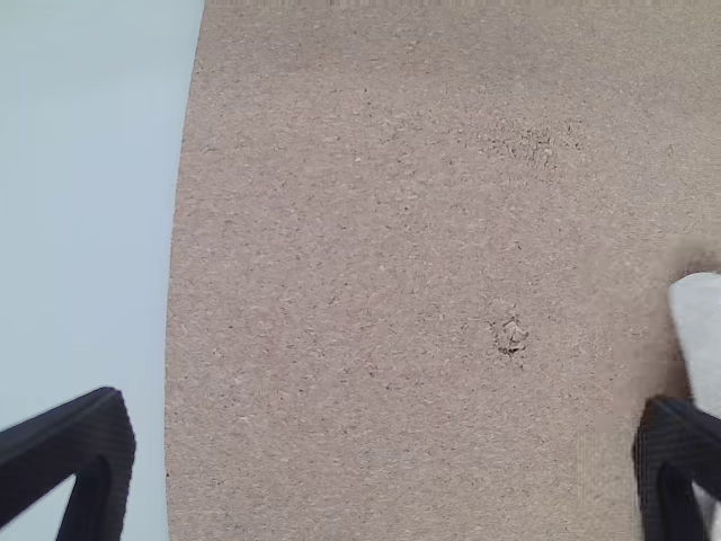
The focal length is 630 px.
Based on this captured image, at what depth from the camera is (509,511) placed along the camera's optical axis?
0.206 metres

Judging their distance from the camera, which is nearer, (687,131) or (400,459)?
(400,459)

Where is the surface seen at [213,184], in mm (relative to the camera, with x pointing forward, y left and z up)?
(211, 62, 35)

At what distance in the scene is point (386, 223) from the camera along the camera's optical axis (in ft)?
0.699

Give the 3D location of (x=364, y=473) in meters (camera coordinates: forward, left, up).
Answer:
(0.204, 0.008, -0.065)

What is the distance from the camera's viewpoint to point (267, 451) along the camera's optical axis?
0.202 metres

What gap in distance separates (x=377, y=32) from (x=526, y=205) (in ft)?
0.284

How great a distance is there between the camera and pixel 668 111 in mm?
227

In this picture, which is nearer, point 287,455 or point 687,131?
point 287,455

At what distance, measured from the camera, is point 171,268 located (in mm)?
207

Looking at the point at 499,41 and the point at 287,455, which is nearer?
the point at 287,455

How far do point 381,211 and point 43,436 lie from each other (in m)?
0.159

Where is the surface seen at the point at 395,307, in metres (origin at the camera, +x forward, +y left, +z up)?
(0.210, -0.002, -0.009)

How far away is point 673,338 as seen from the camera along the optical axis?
0.711 ft

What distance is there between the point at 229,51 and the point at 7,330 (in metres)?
0.141

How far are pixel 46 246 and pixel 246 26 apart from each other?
0.115m

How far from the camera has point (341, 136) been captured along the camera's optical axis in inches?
8.48

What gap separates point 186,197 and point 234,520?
0.379 feet

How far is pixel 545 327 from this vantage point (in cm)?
21.3

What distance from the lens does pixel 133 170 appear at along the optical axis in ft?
0.691

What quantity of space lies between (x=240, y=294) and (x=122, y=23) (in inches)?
5.07
